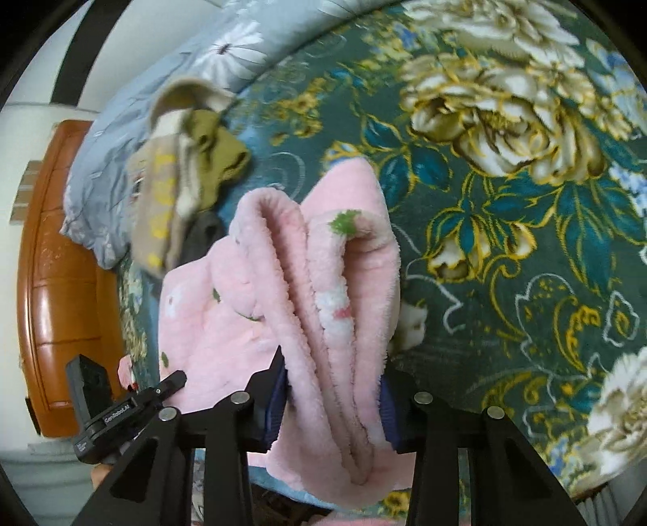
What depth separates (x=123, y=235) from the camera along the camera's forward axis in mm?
657

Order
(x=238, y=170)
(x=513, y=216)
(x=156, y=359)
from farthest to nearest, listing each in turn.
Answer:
(x=156, y=359), (x=238, y=170), (x=513, y=216)

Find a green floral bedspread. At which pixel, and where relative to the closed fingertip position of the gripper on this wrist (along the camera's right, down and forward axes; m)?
(505, 242), offset (0.151, -0.069, 0.040)

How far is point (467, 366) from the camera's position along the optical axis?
0.611 feet

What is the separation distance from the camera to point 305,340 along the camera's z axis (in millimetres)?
96

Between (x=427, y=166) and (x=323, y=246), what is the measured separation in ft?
0.57

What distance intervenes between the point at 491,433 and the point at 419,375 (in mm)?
171

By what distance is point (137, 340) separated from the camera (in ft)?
2.32

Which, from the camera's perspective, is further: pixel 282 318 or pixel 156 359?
pixel 156 359

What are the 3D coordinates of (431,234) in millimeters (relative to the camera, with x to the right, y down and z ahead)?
(95, -42, 206)

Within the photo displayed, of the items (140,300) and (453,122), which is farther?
(140,300)

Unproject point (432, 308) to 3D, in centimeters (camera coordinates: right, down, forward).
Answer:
(9.5, 2.5, 20.7)

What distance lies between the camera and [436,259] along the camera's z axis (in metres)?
0.20

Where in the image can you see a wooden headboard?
[60, 283]

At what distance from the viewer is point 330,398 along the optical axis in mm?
94

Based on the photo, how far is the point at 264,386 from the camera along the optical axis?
0.271 ft

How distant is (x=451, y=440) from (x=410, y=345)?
0.17 m

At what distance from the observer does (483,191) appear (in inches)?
6.97

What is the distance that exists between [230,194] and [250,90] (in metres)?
0.22
